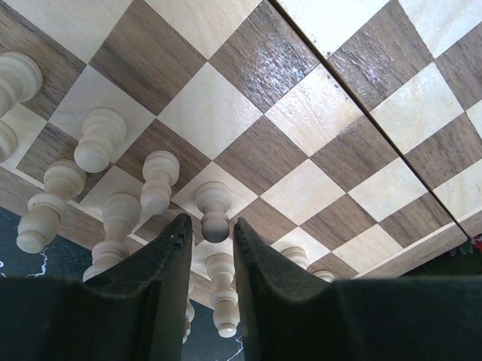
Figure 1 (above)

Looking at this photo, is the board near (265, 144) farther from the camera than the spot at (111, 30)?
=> Yes.
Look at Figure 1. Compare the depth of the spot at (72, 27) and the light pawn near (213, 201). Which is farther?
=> The light pawn near (213, 201).
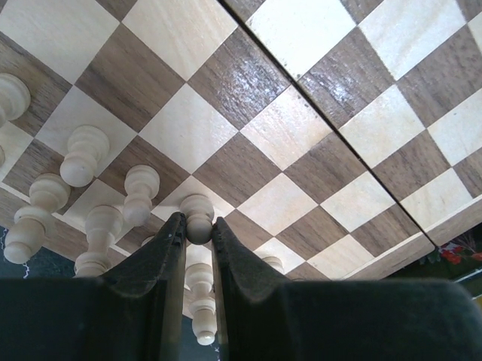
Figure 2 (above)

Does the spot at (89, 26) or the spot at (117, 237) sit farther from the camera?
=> The spot at (117, 237).
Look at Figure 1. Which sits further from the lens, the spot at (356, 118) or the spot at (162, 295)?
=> The spot at (356, 118).
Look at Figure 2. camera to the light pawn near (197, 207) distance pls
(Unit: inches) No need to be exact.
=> 6 in.
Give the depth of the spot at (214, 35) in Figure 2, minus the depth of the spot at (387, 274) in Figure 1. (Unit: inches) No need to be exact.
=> -4 in.
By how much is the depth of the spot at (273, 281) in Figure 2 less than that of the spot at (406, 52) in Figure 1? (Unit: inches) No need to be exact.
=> 2 in.
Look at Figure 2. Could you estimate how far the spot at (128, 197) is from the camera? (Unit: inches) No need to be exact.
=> 5 in.
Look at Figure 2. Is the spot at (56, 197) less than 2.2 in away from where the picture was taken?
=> No.
